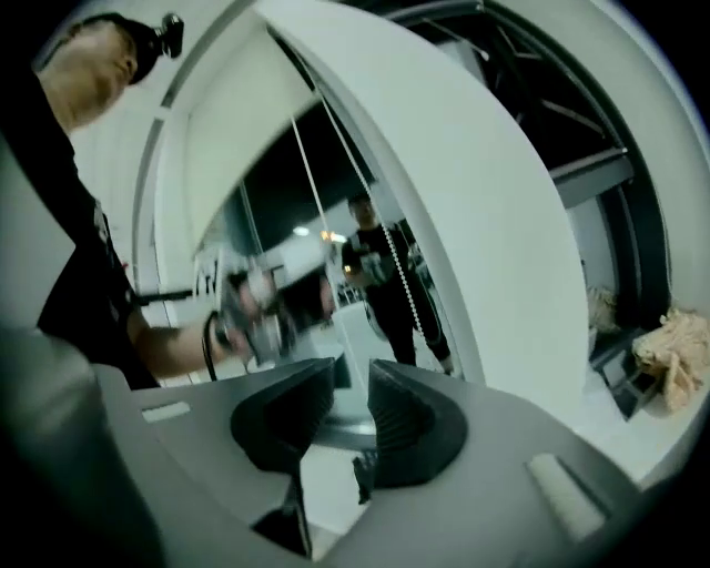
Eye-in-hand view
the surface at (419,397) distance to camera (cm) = 6
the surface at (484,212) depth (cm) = 8
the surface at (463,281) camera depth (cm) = 9
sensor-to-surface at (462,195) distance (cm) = 9
